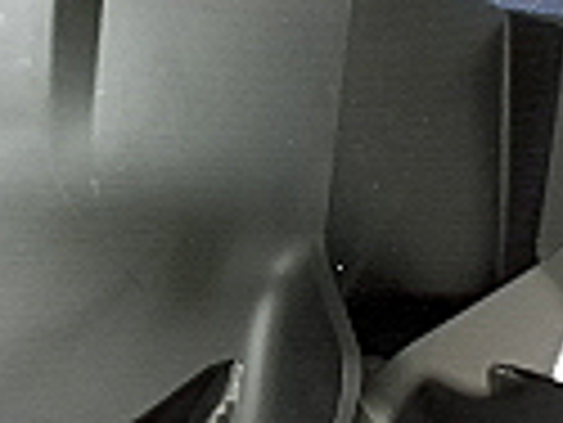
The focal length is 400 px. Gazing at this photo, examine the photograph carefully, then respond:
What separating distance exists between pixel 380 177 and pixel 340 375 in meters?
0.136

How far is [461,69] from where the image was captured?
11.91 inches

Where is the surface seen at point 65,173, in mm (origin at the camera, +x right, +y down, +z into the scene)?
(-89, -16, 169)

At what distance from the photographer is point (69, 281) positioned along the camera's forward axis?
173mm

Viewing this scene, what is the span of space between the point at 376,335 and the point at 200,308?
0.119m

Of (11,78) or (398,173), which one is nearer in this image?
(11,78)

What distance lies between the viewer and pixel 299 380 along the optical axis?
196 millimetres

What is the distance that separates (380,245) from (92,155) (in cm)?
18.0

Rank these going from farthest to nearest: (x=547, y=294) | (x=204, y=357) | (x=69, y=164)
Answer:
(x=204, y=357) → (x=69, y=164) → (x=547, y=294)

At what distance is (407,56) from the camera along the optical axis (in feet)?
0.921

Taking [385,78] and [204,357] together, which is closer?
[204,357]

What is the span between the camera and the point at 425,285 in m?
0.286

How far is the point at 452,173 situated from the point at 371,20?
0.122m

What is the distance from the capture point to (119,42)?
0.172 metres

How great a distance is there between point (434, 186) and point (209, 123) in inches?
6.89

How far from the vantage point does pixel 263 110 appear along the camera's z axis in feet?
0.657

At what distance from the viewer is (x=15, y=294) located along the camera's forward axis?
16.5 centimetres

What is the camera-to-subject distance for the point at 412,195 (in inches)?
10.99

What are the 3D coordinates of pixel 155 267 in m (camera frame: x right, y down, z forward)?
(-0.058, 0.026, 0.186)

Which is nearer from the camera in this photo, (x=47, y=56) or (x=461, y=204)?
(x=47, y=56)

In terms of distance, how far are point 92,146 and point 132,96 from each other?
0.027 m

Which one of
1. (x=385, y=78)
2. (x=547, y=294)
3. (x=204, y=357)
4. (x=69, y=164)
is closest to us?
(x=547, y=294)

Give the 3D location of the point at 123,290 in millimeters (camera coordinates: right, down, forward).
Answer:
(-70, 35, 181)
